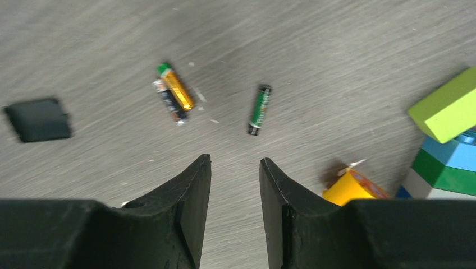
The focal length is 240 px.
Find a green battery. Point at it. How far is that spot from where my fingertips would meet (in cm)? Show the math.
Where the fingertips would meet: at (234, 162), depth ≈ 14.9 cm
Green battery: at (265, 89), depth ≈ 19.3 cm
Forward = object depth - fingertip depth = 19.3 - 14.9 = 4.4 cm
Right of the fingertips ≈ 2.4 cm
Down from the fingertips ≈ -5.4 cm
Straight-line distance = sqrt(forward^2 + right^2 + down^2) = sqrt(4.4^2 + 2.4^2 + (-5.4)^2) = 7.4 cm
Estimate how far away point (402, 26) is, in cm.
17.2
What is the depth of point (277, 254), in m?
0.085
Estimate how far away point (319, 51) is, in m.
0.184
